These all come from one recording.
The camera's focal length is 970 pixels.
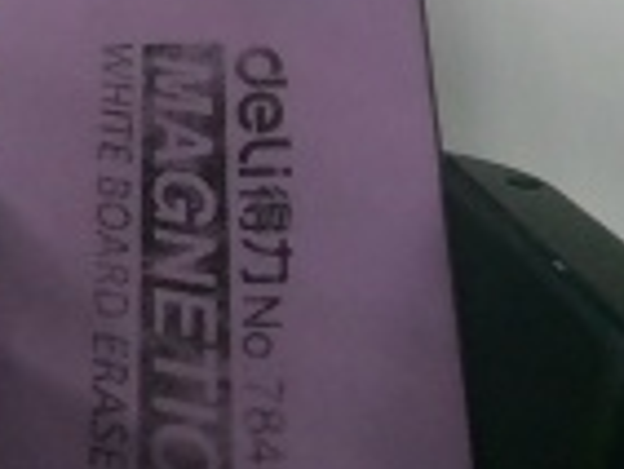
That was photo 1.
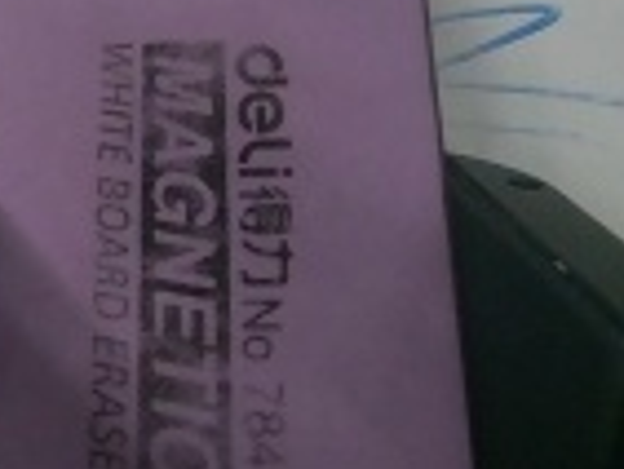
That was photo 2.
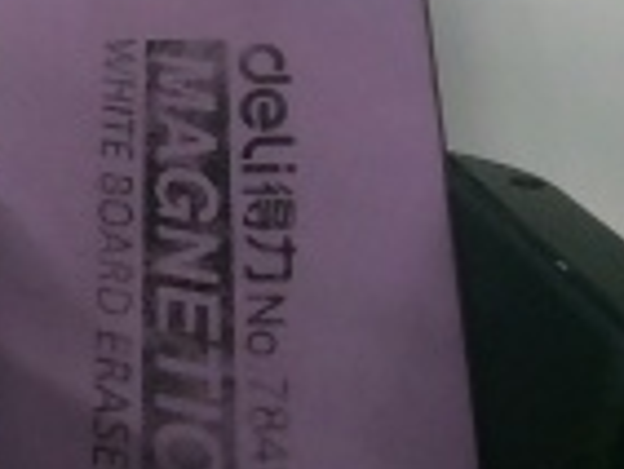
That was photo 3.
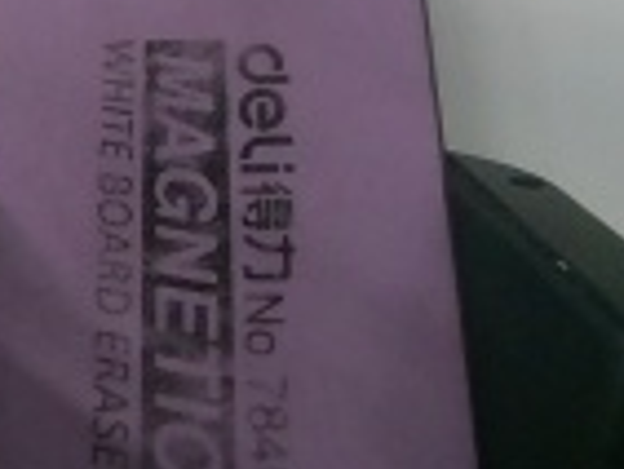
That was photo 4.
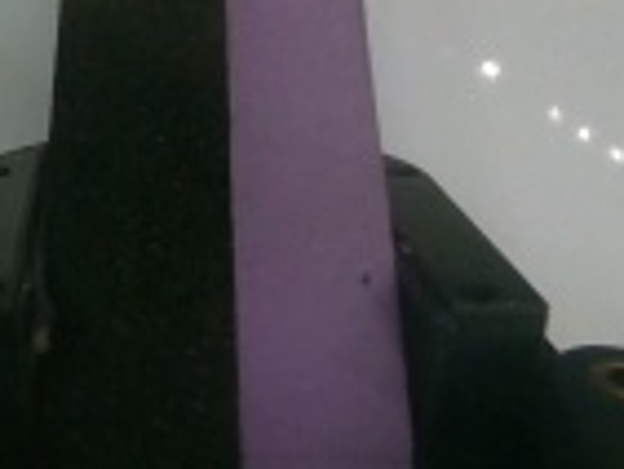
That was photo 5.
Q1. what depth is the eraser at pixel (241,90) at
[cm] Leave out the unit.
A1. 8.9

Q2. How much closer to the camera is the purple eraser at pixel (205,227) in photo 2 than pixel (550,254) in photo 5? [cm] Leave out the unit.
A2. 7.9

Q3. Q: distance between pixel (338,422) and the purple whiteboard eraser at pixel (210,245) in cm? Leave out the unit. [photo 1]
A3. 1.8

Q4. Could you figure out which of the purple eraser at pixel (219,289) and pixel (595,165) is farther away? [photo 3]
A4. pixel (595,165)

